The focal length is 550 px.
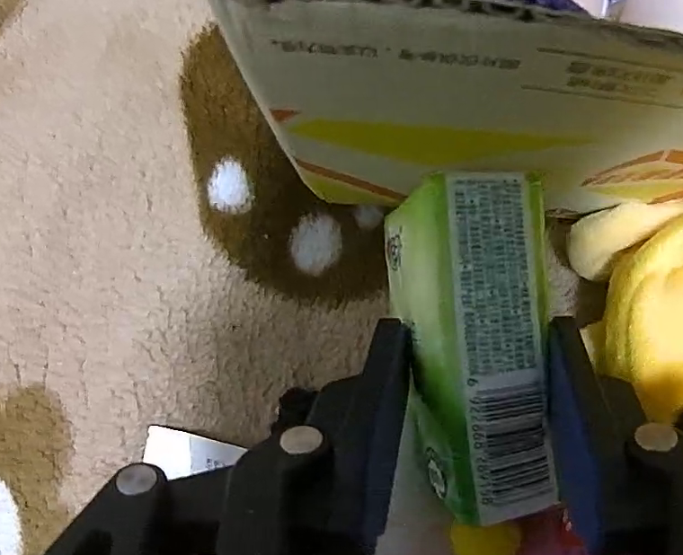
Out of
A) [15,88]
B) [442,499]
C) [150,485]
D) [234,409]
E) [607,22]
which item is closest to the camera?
[607,22]

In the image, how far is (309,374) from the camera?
0.168 m

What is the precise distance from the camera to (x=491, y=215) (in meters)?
0.108

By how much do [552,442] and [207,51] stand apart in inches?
6.54

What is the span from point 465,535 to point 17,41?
247mm

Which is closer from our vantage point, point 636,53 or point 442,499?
point 636,53

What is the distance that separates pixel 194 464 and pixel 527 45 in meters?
0.152

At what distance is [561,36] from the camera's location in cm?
6.1

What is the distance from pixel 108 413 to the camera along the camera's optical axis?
0.169 meters

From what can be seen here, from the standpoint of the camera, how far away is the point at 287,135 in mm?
114

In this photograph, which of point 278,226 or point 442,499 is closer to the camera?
point 442,499

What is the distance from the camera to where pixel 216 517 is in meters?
0.076

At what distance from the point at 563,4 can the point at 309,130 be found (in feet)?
0.207

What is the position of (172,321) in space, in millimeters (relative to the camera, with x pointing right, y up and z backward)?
(-54, -15, -173)

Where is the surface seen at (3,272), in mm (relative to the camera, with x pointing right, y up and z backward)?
(-130, -4, -182)

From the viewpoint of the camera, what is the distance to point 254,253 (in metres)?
0.174

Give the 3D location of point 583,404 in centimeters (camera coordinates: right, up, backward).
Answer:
(3.9, -2.3, -8.6)

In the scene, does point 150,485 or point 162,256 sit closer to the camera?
point 150,485

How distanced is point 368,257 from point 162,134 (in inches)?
3.30

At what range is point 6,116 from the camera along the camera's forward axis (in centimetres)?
19.3

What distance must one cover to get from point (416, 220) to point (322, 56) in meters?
0.047

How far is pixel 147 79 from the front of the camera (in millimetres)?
186

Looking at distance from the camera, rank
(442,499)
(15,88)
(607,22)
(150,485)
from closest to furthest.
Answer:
(607,22), (150,485), (442,499), (15,88)
